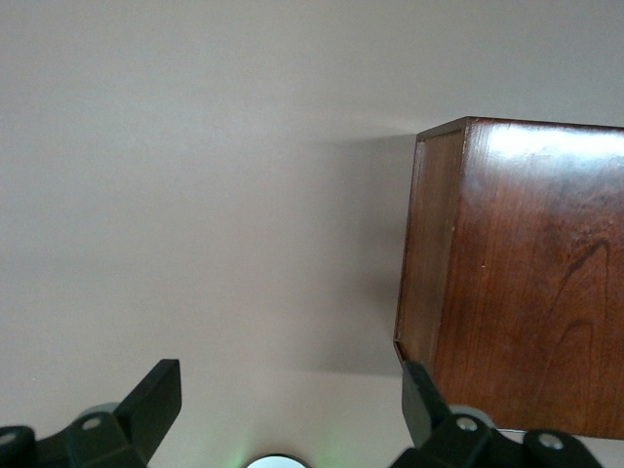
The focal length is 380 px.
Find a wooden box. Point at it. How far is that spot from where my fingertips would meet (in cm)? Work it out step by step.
Where the fingertips would meet: at (291, 381), depth ≈ 16.4 cm
Wooden box: at (510, 314), depth ≈ 40.4 cm
Forward = object depth − fingertip depth = 40.4 − 16.4 = 24.0 cm
Right of the fingertips ≈ 22.0 cm
Down from the fingertips ≈ 2.0 cm
Total distance = √(forward² + right² + down²) = √(24.0² + 22.0² + 2.0²) = 32.6 cm
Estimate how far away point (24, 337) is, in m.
0.66
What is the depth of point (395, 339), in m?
0.64
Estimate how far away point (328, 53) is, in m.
0.56
